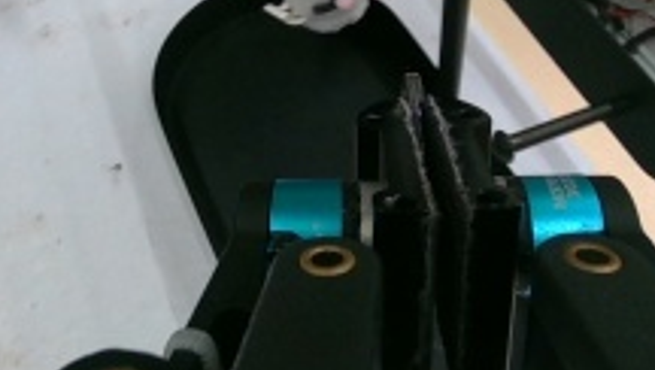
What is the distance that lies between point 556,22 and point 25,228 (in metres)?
0.306

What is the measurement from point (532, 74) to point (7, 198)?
1.051ft

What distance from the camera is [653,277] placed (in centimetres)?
6.6

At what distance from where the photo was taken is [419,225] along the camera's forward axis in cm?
7.8

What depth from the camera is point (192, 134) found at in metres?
0.396

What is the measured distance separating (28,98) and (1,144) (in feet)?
0.113

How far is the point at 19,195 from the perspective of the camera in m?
0.383

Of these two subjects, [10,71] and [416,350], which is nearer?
[416,350]

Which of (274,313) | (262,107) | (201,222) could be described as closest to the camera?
(274,313)

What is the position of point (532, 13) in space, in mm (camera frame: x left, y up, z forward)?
(-64, 53, 200)

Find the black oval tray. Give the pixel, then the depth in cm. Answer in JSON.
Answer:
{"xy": [222, 92], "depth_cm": 40.9}

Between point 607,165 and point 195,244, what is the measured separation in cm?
23.8

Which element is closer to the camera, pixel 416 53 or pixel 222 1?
pixel 416 53

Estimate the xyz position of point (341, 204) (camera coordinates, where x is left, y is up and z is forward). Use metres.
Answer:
(-0.002, -0.002, 0.089)

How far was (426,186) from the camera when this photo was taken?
0.083 m

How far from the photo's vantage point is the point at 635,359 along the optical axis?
0.057 meters

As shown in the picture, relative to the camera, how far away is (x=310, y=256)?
7.1 centimetres

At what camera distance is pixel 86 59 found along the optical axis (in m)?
0.429
